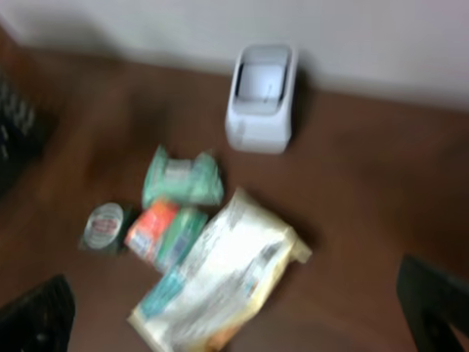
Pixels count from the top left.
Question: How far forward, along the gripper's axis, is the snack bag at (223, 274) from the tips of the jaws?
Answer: Counting only the direction the gripper points, the snack bag at (223, 274) is ahead of the jaw tips by 0.211 meters.

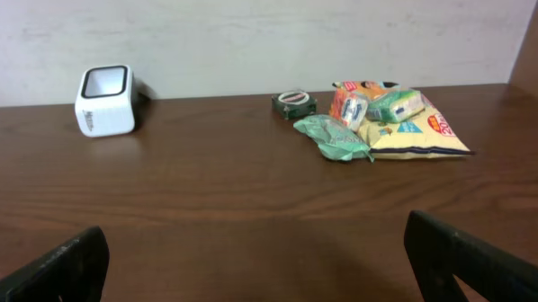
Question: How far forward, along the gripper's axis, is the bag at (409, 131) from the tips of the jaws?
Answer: Counting only the direction the gripper points, the bag at (409, 131) is ahead of the jaw tips by 0.277 meters.

